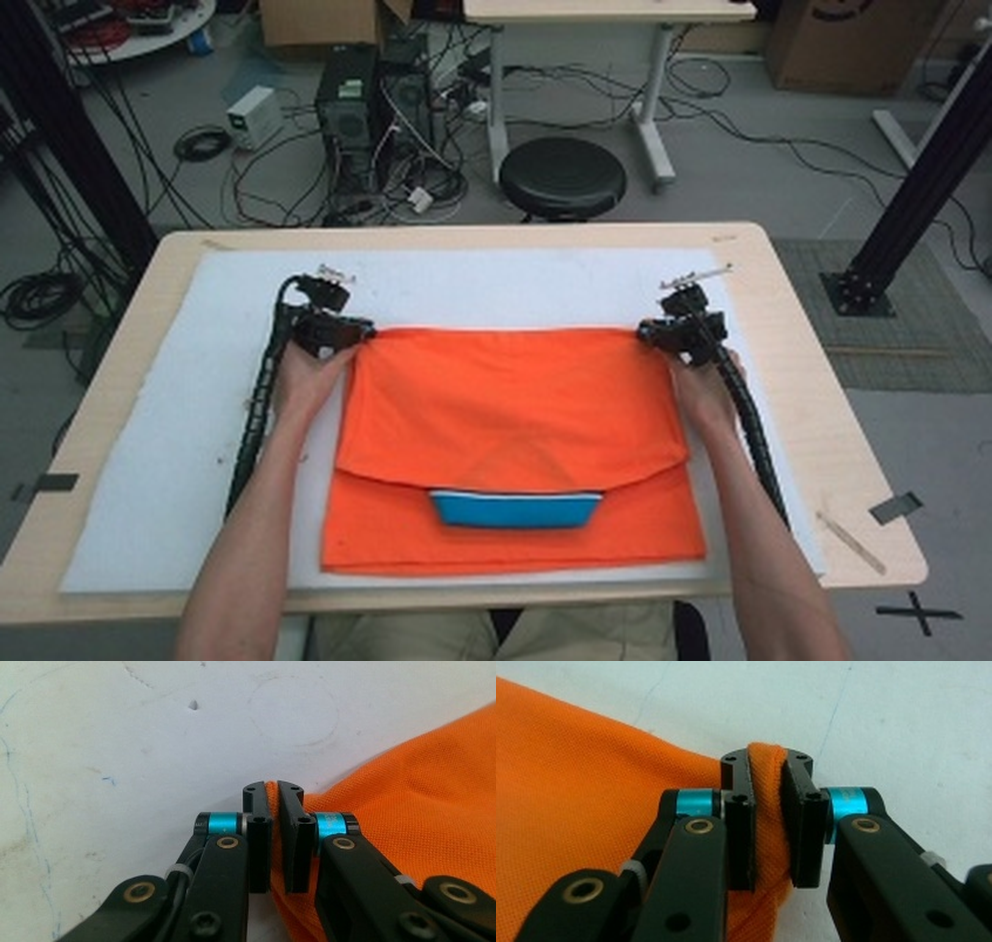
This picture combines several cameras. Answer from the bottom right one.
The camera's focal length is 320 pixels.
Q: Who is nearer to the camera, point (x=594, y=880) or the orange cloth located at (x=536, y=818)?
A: Point (x=594, y=880) is the nearer one.
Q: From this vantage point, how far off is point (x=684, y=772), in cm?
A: Close to 10.9 cm.
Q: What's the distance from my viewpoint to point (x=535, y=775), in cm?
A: It's 11.0 cm away.
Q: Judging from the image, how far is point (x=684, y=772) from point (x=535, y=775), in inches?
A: Roughly 2.1 in in a straight line.
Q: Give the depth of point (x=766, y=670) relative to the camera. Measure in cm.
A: Point (x=766, y=670) sits about 13.7 cm away.
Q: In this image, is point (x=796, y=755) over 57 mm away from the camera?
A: yep
